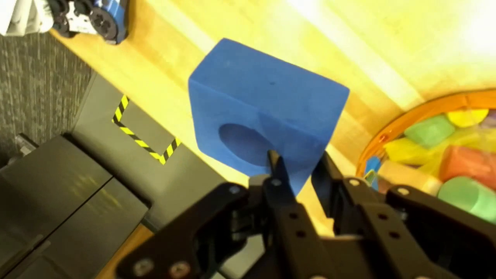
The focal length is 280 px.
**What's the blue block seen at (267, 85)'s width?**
7.9cm

